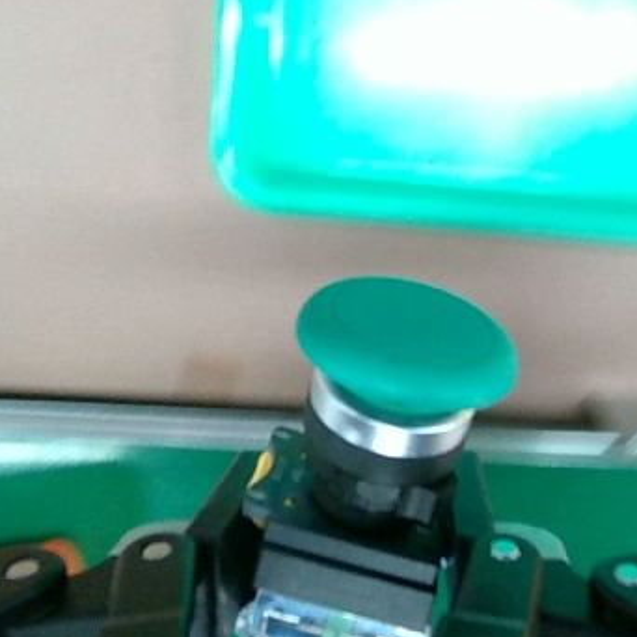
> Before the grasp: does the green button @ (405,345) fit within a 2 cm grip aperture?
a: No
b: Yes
a
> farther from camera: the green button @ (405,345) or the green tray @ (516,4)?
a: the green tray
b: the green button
a
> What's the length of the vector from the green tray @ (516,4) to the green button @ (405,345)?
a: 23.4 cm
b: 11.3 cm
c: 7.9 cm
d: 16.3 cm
a
